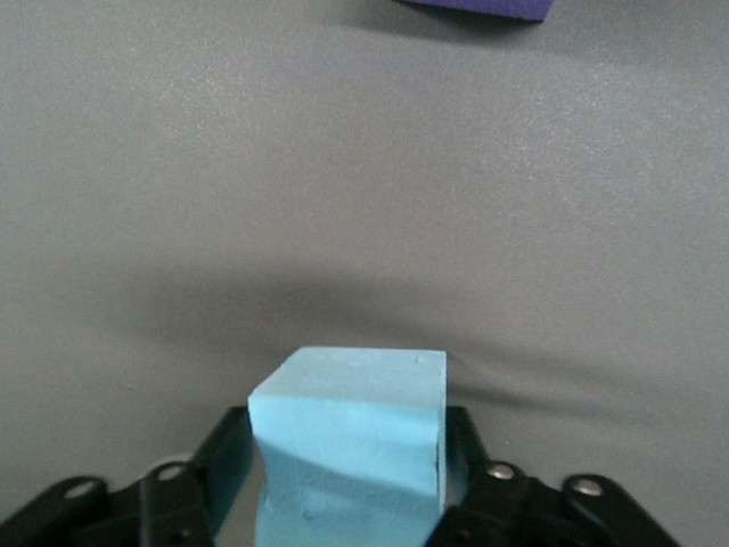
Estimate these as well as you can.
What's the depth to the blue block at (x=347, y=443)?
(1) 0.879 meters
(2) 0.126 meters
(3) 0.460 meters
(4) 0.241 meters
(2) 0.126 meters
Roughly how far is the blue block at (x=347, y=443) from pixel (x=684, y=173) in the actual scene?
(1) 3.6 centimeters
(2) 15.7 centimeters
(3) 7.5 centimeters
(2) 15.7 centimeters
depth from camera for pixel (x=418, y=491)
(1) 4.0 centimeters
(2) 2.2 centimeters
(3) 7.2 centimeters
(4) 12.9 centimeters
(4) 12.9 centimeters
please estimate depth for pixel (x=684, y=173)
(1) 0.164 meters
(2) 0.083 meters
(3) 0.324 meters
(1) 0.164 meters
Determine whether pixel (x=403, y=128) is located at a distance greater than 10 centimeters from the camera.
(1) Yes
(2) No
(1) Yes
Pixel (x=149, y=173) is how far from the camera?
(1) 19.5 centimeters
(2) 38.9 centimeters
(1) 19.5 centimeters
